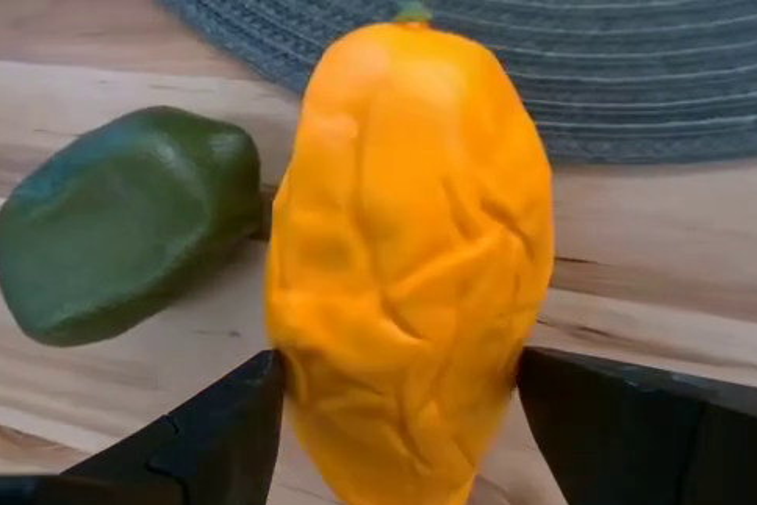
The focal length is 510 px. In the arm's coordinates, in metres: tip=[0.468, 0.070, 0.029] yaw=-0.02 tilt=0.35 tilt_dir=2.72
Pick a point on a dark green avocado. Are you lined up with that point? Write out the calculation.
Dark green avocado: pixel (133, 211)
Where the gripper would land: (406, 369)
Gap right in the image ≈ -0.062 m
Gap up in the image ≈ 0.033 m
Image right, in the arm's axes = (cos(yaw), sin(yaw)) = (cos(-0.02), sin(-0.02)) = (1.000, -0.020)
Image up, in the arm's axes = (-sin(yaw), cos(yaw)) = (0.020, 1.000)
Move = gap right × image right + gap up × image up = -0.062 × (1.000, -0.020) + 0.033 × (0.020, 1.000) = (-0.061, 0.034) m
Target = tip + move = (0.468, 0.070) + (-0.061, 0.034) = (0.407, 0.104) m
Distance to move = √((-0.061)² + 0.034²) = 0.070 m
Lined up (within 0.02 m)? 0.070 ≥ 0.02, so no
